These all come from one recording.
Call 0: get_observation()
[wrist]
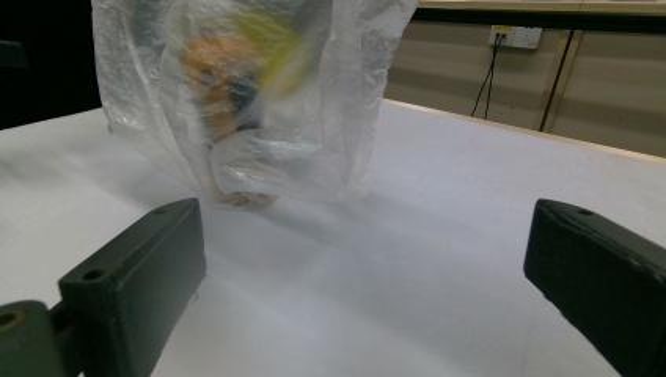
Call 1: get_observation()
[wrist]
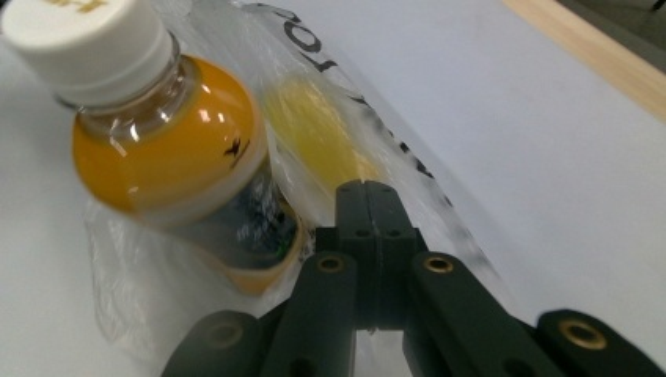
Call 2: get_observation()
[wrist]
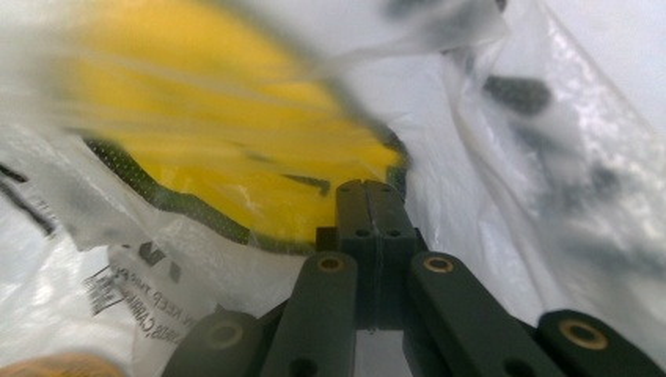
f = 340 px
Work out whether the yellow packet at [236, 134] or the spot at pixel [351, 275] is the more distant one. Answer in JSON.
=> {"value": "yellow packet at [236, 134]"}
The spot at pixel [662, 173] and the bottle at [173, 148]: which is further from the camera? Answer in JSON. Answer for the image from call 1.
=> {"value": "spot at pixel [662, 173]"}
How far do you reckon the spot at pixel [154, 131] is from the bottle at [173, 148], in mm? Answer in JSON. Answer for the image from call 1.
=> {"value_mm": 6}
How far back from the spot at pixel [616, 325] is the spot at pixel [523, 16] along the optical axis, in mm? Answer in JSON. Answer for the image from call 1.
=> {"value_mm": 124}
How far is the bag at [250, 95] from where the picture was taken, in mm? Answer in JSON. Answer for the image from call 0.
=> {"value_mm": 249}
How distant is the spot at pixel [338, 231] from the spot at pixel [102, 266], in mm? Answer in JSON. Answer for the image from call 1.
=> {"value_mm": 202}
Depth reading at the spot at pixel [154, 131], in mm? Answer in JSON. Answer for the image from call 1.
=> {"value_mm": 86}
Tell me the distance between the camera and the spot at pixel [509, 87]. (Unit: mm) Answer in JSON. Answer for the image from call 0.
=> {"value_mm": 1359}
